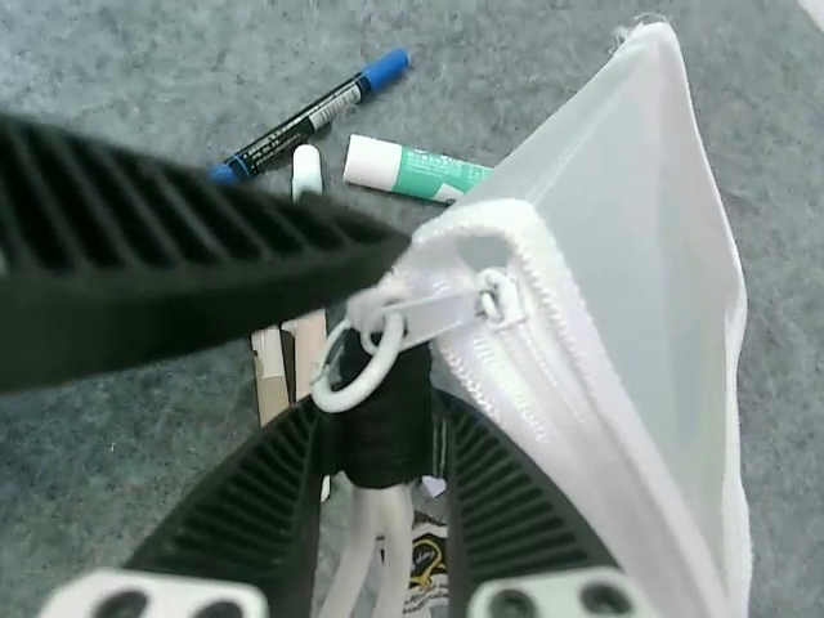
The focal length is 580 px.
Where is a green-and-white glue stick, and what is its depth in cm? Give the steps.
Location: (384, 166)
Endpoints: (411, 195), (421, 151)
Span in pixels = √((421 − 411)² + (195 − 151)²) = 45 px
Real span ≈ 1.9 cm
Distance from the camera = focal length × real span / span in pixels = 580 × 1.9 / 45 = 24.5 cm
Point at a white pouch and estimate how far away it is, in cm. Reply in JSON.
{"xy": [619, 437], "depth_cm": 13.5}
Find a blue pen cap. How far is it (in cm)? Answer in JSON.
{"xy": [388, 70], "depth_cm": 26.4}
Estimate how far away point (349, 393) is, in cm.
11.6
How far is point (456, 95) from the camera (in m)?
0.277
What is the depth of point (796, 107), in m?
0.330
